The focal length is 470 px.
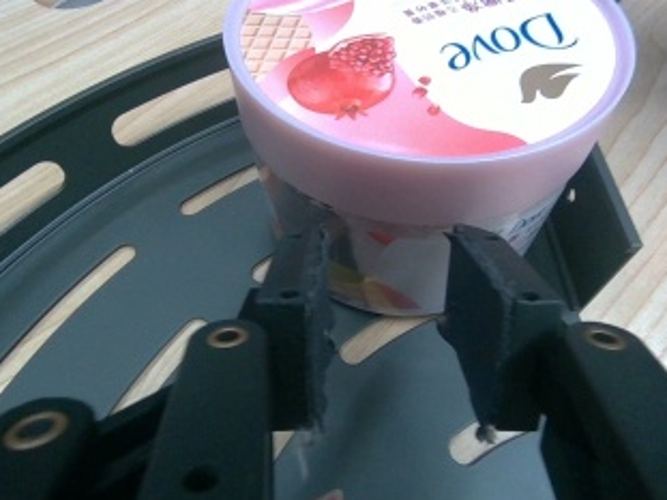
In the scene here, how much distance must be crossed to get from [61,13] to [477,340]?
27.3 cm

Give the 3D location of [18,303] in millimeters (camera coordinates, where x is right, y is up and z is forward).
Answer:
(-101, -17, 151)

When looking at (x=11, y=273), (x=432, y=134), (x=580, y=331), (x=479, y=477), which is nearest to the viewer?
(x=580, y=331)

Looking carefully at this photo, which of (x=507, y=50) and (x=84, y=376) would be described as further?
(x=84, y=376)

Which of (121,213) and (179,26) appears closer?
(121,213)

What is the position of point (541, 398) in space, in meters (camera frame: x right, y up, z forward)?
(0.034, -0.024, 0.076)

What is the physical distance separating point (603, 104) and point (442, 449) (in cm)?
9.4

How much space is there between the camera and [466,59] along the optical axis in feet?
0.34

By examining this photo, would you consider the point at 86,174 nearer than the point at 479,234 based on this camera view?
No

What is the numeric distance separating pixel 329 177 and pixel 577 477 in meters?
0.07

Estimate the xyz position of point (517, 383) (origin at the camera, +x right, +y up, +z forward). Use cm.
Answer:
(3.1, -2.2, 7.7)

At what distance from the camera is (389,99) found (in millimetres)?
97

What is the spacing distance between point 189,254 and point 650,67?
0.22 metres

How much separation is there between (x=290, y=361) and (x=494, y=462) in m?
0.08

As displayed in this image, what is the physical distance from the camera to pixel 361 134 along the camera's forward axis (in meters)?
0.09

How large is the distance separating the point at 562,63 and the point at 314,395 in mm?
89

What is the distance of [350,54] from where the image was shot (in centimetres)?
10.5

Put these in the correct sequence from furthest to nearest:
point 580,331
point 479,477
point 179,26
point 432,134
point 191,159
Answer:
point 179,26 → point 191,159 → point 479,477 → point 432,134 → point 580,331

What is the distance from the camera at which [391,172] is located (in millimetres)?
91

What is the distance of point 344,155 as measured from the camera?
0.09 metres

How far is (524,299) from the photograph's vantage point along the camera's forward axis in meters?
0.07

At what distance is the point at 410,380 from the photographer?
0.14m

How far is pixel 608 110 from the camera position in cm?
9.4
